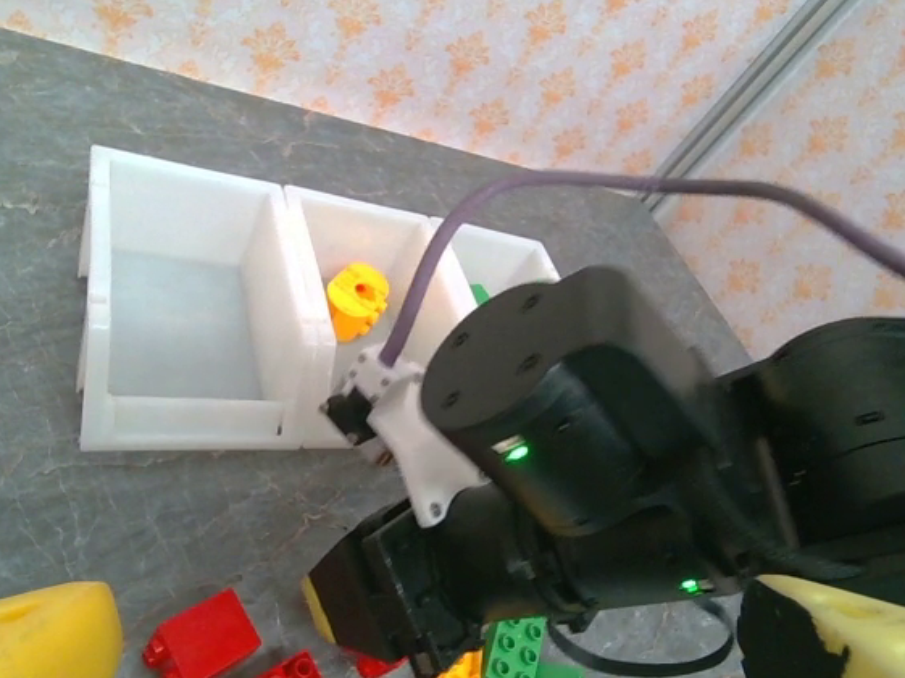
Query: To approach the red lego at (200,641) from its side facing toward the gripper, should you come in from the right or left, in the camera's view?
Result: right
Query: If a conveyor moved the green lego at (515,640) sideways until it reached the gripper, would it carry the green lego at (515,640) right or left in the camera image?
Result: left
Query: Moving the red lego at (200,641) away from the photo's centre by pushing: which side is the pusher on, right or left?
Result: right
Query: If the gripper visits the green lego at (515,640) and then comes home, is the outward part of the trip rightward as seen from the wrist camera?
Result: yes
